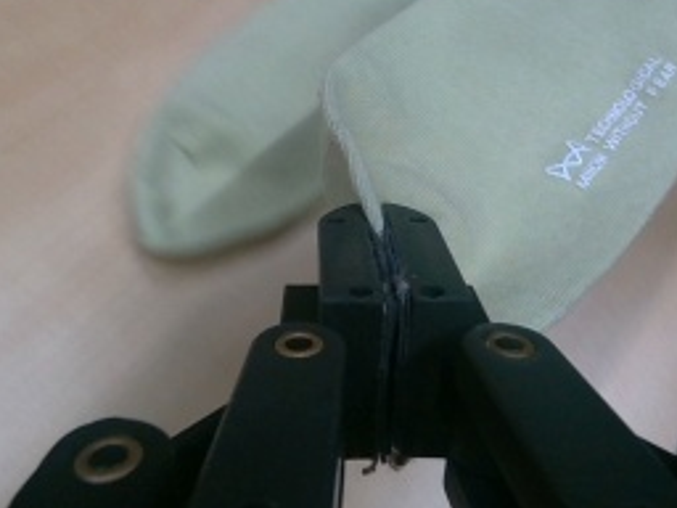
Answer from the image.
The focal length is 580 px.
If I drew a straight line from the fabric at 535,117 to point 128,308, how long would it be, in cm? Roughly is fine. Answer in a sentence.
A straight line from the fabric at 535,117 to point 128,308 would be 13 cm long.
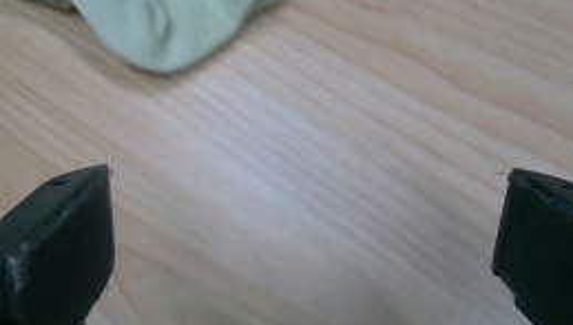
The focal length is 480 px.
If I drew a straight line from point 507,295 to point 231,49, how long would it be, in cm? Roughly is fine. Answer in a sentence.
A straight line from point 507,295 to point 231,49 would be 12 cm long.
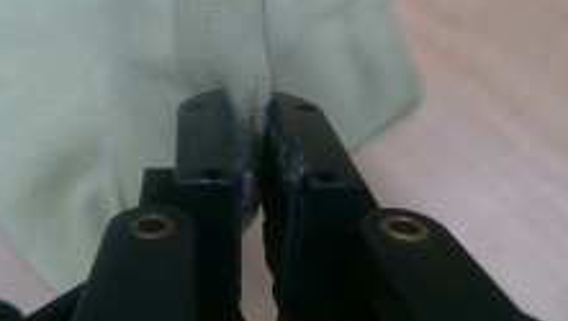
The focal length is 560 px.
If I drew a straight line from point 214,237 to point 386,34, how long would it be, in cm? Roughly is fine. Answer in a sentence.
A straight line from point 214,237 to point 386,34 would be 16 cm long.
